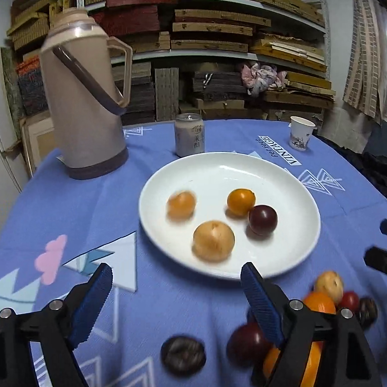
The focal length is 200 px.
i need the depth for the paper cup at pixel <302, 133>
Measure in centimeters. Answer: 41 cm.
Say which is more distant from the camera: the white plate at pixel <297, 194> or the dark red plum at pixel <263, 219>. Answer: The white plate.
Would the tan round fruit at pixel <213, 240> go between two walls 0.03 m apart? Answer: No.
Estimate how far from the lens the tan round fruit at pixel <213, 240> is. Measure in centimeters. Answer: 20 cm.
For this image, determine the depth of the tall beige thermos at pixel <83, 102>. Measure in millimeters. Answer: 284 mm.
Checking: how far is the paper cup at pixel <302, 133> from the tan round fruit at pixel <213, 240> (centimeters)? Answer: 44 cm.
